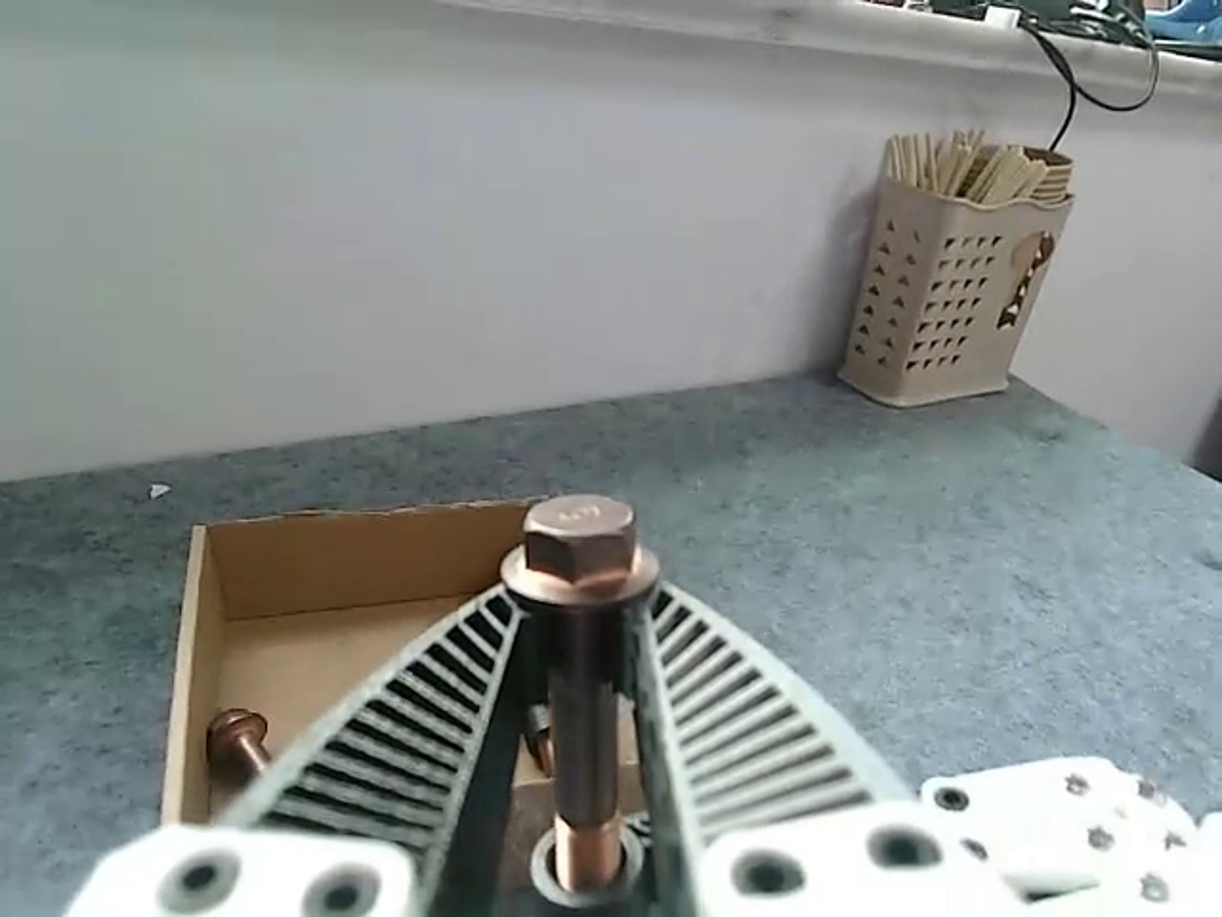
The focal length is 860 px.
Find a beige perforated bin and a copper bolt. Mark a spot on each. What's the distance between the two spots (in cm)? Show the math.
Beige perforated bin: pixel (957, 268), depth ≈ 62.4 cm
Copper bolt: pixel (235, 730), depth ≈ 29.8 cm
Gap across the image ≈ 44.5 cm
Depth gap = 62.4 − 29.8 = 32.6 cm
Total distance = √(gap across the image² + depth gap²) = √(44.5² + 32.6²) = 55.2 cm
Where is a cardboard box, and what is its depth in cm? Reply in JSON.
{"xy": [298, 602], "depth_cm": 37.4}
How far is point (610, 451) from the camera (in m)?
0.55
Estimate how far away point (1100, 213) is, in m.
0.78
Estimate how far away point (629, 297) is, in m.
0.58
